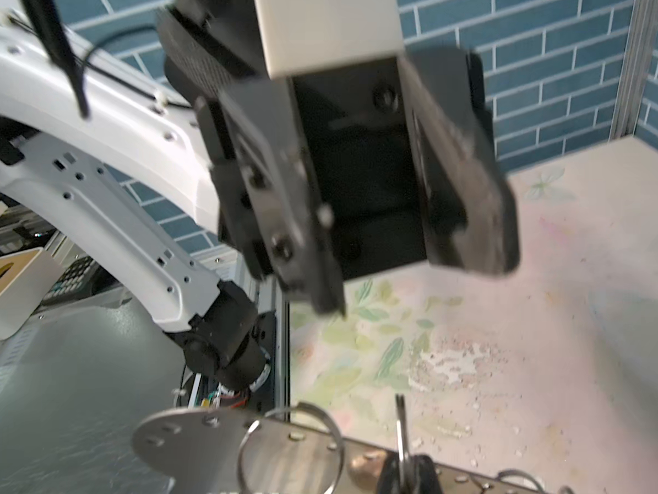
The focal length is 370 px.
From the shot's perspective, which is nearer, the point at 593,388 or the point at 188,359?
the point at 593,388

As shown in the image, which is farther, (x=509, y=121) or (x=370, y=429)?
(x=509, y=121)

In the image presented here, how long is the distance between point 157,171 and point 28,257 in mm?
808

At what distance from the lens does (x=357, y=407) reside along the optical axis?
45.3cm

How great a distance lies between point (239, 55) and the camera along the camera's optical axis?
0.17 metres

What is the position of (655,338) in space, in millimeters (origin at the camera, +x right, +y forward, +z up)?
(386, 371, -102)

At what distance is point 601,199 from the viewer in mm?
553

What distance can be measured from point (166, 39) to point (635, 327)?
1.702 ft

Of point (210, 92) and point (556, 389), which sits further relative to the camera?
point (556, 389)

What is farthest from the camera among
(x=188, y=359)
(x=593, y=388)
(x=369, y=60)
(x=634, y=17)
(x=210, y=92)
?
(x=634, y=17)

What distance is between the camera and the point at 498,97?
64.9cm

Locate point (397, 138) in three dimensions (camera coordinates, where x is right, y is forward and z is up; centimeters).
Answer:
(2.2, 11.7, 3.2)

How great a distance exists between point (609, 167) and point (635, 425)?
457 mm

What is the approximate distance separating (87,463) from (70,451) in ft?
0.14

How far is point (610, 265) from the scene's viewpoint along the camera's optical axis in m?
0.46

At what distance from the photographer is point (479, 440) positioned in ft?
1.22

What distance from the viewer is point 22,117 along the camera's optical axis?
0.866 feet

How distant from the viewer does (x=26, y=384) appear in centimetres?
69.3

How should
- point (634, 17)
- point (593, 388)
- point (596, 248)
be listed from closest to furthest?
point (593, 388) → point (596, 248) → point (634, 17)

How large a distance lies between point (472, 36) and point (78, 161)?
0.56 metres

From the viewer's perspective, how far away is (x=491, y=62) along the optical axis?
61.4 centimetres

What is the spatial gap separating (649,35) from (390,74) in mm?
773

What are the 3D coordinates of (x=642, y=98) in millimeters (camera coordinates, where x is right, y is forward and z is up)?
(607, 628, 273)
